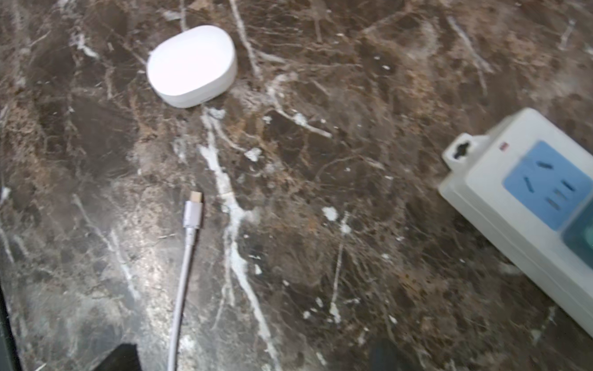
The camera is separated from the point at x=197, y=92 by 18.9 centimetres.
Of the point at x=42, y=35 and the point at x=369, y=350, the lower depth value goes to the point at x=369, y=350.
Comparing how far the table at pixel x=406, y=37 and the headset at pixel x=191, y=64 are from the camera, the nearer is the headset.
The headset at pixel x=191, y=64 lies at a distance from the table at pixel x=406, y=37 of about 15.3 centimetres.
